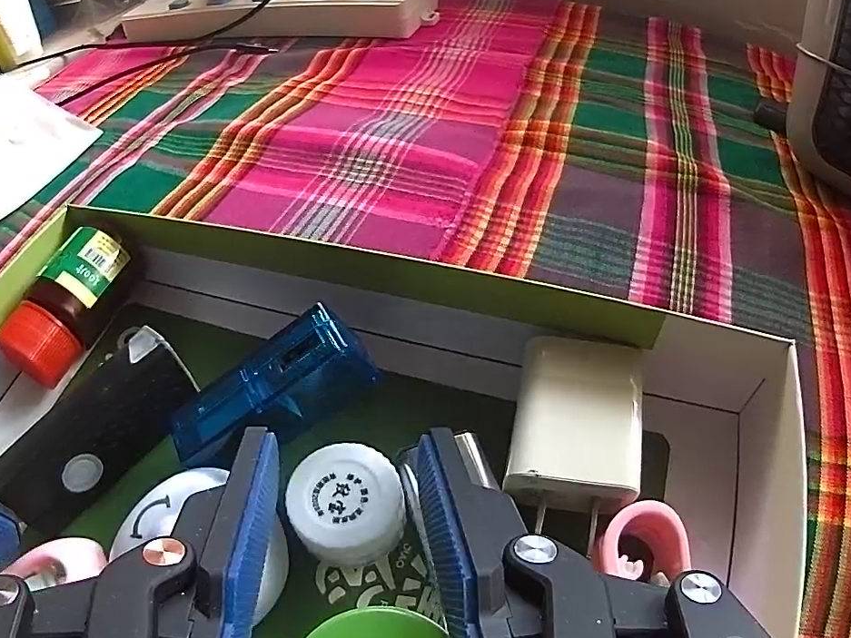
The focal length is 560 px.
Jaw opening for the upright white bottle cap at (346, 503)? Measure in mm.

About 27 millimeters

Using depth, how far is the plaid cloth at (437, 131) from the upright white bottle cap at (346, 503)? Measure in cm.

About 18.2 centimeters

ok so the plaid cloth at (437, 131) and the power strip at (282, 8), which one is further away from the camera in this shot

The power strip

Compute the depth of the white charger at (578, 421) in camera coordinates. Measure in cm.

About 12.1 centimeters

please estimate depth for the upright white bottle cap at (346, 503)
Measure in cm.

About 12.0 centimeters

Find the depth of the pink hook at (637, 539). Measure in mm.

About 109 millimeters

